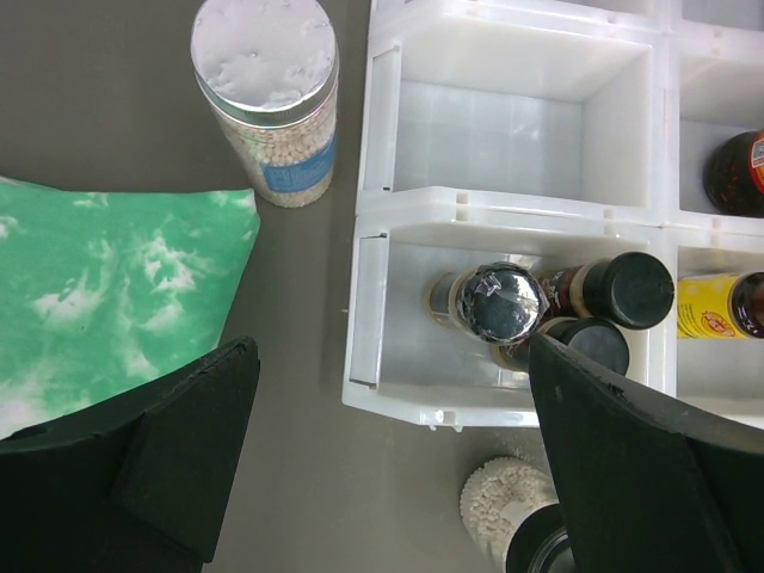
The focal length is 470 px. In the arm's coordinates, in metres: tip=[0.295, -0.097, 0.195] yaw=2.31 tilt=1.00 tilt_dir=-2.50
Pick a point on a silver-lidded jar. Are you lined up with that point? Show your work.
Silver-lidded jar: pixel (264, 54)
Going straight down, the gripper lands at: (359, 346)
Error right in the picture ≈ -0.047 m
Error up in the picture ≈ 0.112 m
Picture right, in the arm's axes = (cos(yaw), sin(yaw)) = (cos(2.31), sin(2.31)) = (-0.674, 0.739)
Picture up, in the arm's axes = (-sin(yaw), cos(yaw)) = (-0.739, -0.674)
Move = error right * picture right + error up * picture up = -0.047 * (-0.674, 0.739) + 0.112 * (-0.739, -0.674) = (-0.051, -0.110) m
Target = tip + move = (0.295, -0.097) + (-0.051, -0.110) = (0.244, -0.207) m
Length of the move = sqrt((-0.051)^2 + (-0.110)^2) = 0.121 m
Lined up (within 0.02 m)? 0.121 >= 0.02, so no
